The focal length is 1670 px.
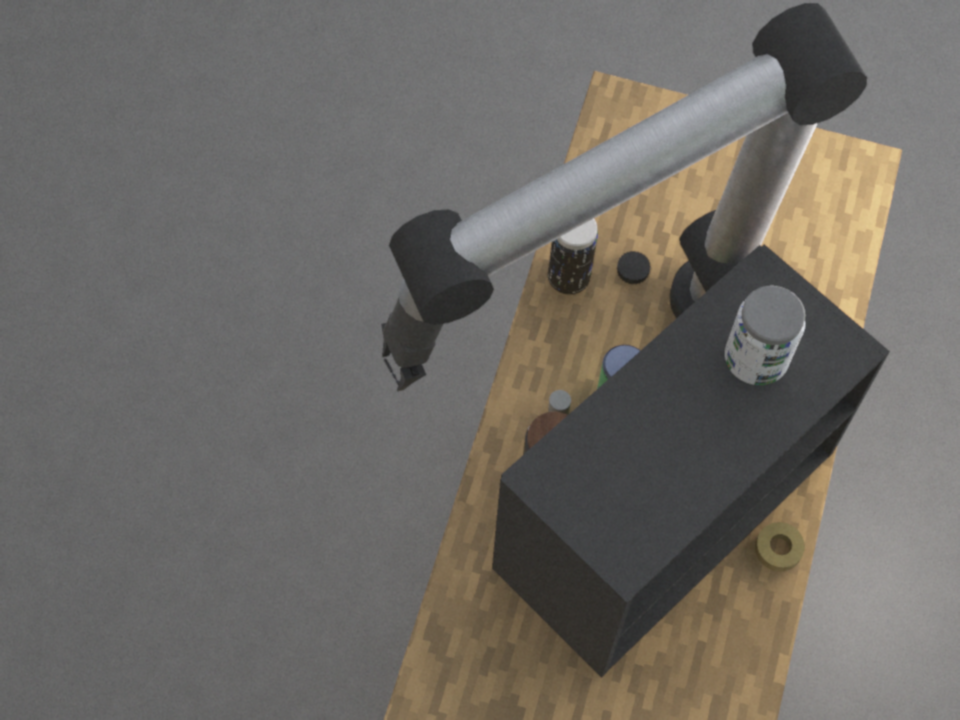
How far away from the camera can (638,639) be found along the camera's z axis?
2.304 metres

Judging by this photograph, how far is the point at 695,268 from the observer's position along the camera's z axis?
2414 millimetres

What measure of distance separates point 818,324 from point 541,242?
0.382 meters

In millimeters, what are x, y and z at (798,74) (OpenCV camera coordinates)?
(377, -338, 1975)

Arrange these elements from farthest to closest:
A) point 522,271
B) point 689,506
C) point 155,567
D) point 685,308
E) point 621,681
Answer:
point 522,271
point 155,567
point 685,308
point 621,681
point 689,506

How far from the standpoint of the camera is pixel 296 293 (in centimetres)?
329.4

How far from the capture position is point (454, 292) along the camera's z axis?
206.3cm

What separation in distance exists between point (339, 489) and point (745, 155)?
4.036ft

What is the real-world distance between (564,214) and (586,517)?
372 mm

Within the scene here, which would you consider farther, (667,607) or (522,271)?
(522,271)

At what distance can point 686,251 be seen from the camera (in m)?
2.426

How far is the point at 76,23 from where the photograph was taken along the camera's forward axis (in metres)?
3.564

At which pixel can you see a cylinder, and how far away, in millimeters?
(559, 402), 2432 millimeters

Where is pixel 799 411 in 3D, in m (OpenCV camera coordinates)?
(0.402, 0.065, 2.098)

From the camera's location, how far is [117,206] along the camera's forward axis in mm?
3370

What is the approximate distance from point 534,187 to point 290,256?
1.345m

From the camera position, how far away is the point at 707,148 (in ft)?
6.654

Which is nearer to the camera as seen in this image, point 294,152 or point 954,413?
point 954,413
